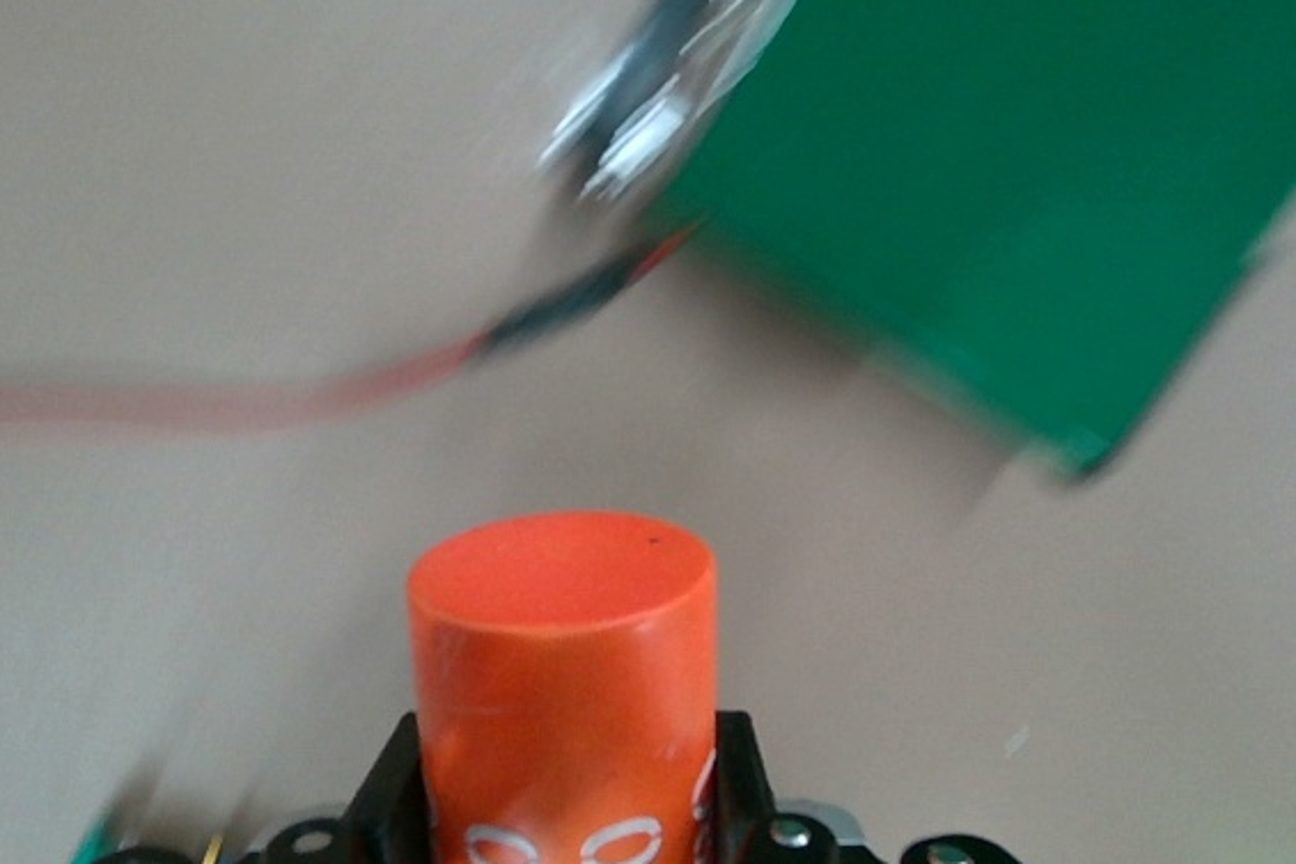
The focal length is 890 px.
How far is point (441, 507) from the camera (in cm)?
30.4
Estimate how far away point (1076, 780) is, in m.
0.372
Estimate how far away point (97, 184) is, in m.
0.264
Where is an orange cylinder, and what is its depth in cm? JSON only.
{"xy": [563, 624], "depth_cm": 11.6}
